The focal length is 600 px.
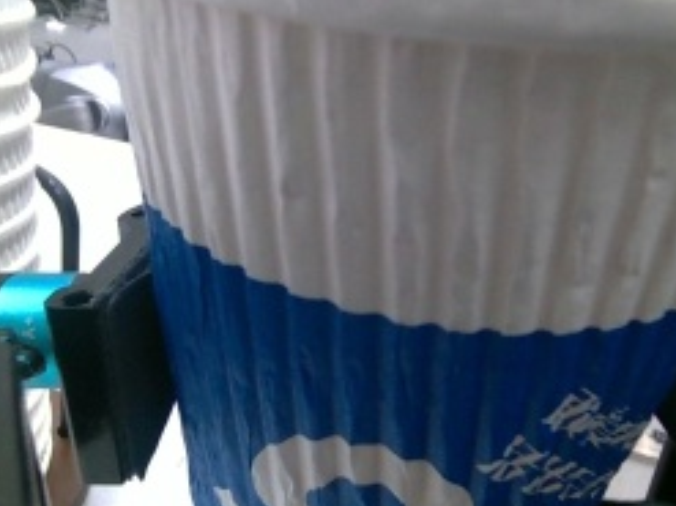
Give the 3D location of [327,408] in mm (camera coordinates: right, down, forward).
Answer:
(-1, 17, 64)

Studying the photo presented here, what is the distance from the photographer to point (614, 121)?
0.148 ft

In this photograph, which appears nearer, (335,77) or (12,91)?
(335,77)

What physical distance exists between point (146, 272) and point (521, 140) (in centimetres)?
5.5

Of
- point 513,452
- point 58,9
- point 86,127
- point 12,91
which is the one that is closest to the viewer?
point 513,452

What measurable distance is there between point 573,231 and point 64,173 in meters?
0.521

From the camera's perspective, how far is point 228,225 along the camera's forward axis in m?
0.057

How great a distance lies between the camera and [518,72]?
43 millimetres

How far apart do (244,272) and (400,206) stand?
0.018 meters

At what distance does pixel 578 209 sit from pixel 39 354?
67 mm

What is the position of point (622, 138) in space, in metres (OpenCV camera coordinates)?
(0.023, -0.009, 0.046)

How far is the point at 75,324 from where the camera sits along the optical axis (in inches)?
2.92

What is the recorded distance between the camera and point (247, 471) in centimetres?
7.4

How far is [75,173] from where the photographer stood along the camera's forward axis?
1.661ft

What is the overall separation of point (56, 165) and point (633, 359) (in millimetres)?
535

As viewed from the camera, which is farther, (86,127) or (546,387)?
(86,127)

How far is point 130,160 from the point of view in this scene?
55.3 cm

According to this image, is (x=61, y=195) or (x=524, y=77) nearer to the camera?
(x=524, y=77)

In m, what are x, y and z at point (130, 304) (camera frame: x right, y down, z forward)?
(-0.027, 0.007, 0.078)

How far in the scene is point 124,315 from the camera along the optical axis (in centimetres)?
7.8

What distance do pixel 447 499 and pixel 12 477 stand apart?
0.147 ft

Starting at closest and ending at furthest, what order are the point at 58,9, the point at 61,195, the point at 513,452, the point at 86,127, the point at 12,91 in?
1. the point at 513,452
2. the point at 12,91
3. the point at 61,195
4. the point at 86,127
5. the point at 58,9

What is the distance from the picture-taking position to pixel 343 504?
71 millimetres
